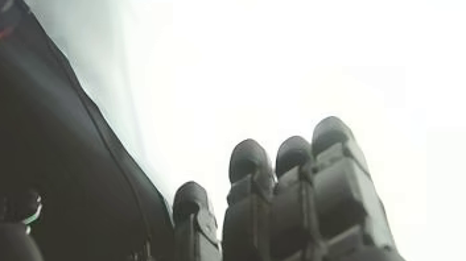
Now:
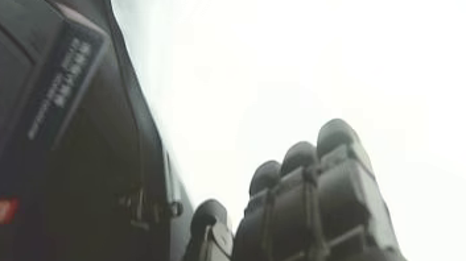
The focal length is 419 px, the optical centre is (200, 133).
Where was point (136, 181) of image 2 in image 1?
[144, 236]
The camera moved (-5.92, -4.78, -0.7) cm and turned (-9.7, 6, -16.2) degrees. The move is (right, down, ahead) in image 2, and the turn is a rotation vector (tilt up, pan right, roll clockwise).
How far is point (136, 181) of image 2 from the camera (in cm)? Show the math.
In image 1: (144, 236)
Lens distortion: small
Without the rotation = (144, 236) rotated by (9.7, -6, 16.2) degrees = (84, 140)
Disparity in x = 84 - 136 = -52 px
Pixels from centre = 84 - 200 = -116 px
Depth = (focal length · move right - pixels from centre · move ahead) / disparity = (419 · (-5.92) - (-116) · (-0.7)) / (-52) = (-2480.48 - 81.2) / (-52) = -2561.68 / (-52) = 49.3 cm
